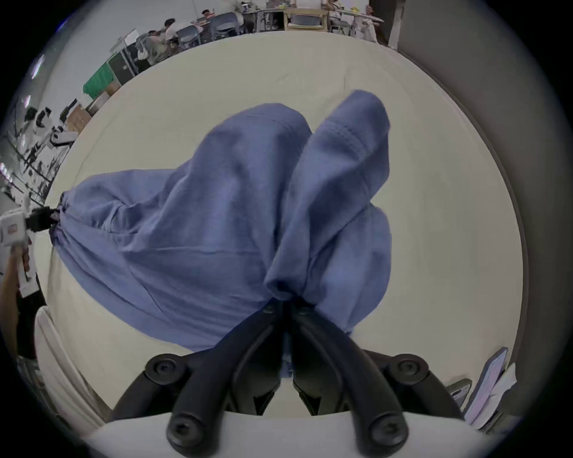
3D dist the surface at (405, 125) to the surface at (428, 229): 151 mm
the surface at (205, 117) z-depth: 179 mm
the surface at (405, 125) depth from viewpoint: 166 mm
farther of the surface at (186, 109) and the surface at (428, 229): the surface at (186, 109)
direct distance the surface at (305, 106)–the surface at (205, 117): 132 mm
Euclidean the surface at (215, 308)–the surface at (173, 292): 60 mm
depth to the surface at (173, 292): 170 mm
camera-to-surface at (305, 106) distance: 175 mm
